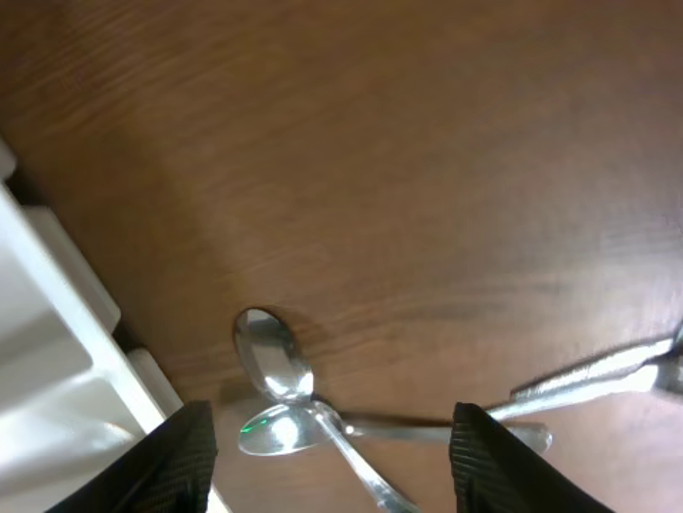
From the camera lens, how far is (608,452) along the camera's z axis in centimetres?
28.2

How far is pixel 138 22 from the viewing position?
21.9 cm

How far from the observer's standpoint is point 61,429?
33.5cm

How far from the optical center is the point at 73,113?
0.24 m

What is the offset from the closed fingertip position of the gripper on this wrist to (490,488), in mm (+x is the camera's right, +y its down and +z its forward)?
(26, 2, -22)

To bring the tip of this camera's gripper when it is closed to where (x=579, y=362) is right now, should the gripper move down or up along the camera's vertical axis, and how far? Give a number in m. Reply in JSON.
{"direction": "down", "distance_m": 0.025}

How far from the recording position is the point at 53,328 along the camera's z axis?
0.971 feet

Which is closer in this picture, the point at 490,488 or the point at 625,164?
the point at 490,488

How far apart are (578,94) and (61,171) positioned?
0.27m

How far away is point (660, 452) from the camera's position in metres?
0.28

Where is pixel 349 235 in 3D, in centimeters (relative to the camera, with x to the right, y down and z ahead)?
(0.4, -1.1, 24.8)

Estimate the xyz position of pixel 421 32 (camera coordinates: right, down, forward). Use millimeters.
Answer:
(36, -100, 207)

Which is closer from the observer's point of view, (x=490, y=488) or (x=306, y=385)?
(x=490, y=488)

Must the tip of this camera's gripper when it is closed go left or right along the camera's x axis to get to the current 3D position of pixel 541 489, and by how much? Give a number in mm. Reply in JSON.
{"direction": "right", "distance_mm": 29}

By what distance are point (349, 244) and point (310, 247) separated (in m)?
0.02

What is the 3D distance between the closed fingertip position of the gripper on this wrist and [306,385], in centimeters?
19.7

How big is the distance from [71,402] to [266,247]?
0.20 meters

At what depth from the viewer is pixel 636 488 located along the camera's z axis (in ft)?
0.95

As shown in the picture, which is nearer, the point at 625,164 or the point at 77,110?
the point at 625,164

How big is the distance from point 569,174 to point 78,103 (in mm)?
251

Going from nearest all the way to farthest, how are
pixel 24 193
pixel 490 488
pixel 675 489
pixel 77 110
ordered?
pixel 490 488
pixel 77 110
pixel 24 193
pixel 675 489

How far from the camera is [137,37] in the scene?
0.22 m

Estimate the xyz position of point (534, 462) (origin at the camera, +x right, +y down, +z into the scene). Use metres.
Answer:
(0.028, 0.030, 0.068)

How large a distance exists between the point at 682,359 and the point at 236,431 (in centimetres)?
26.9

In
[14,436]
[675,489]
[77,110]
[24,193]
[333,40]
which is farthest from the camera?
[14,436]

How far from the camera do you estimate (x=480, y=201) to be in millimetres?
232

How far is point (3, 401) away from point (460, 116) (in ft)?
1.05
